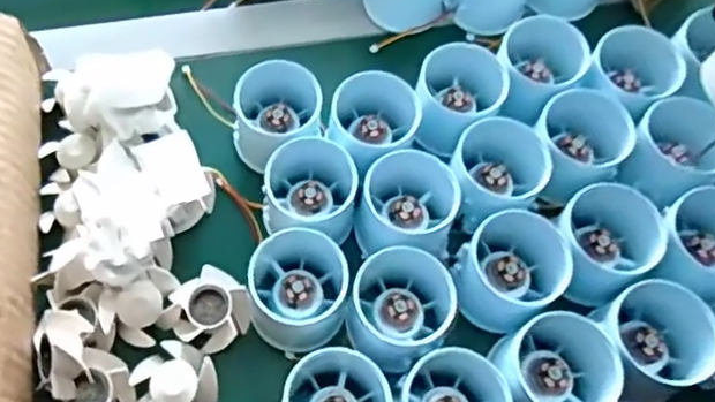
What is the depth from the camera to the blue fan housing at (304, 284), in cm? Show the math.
Opposite edges: (298, 227), (298, 356)
Actual span across the line of sight ≈ 7.1 cm
Span in the image = 356 - 227 = 129 px
Focal length ≈ 750 px
Distance from the camera = focal length × actual span / span in the image = 750 × 7.1 / 129 = 41.3 cm
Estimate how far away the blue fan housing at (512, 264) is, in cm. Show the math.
Opposite edges: (512, 208), (512, 333)
Actual span across the line of sight ≈ 6.8 cm
Span in the image = 333 - 208 = 125 px
Distance from the camera = focal length × actual span / span in the image = 750 × 6.8 / 125 = 40.8 cm
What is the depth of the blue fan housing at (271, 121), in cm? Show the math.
Opposite edges: (262, 61), (262, 174)
Actual span across the line of sight ≈ 7.0 cm
Span in the image = 174 - 61 = 113 px
Distance from the camera = focal length × actual span / span in the image = 750 × 7.0 / 113 = 46.5 cm
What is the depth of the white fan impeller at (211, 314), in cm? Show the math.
Opposite edges: (180, 340), (244, 285)
Actual span across the line of sight ≈ 4.7 cm
Span in the image = √((244 - 180)² + (340 - 285)²) = 84 px
Distance from the camera = focal length × actual span / span in the image = 750 × 4.7 / 84 = 42.0 cm
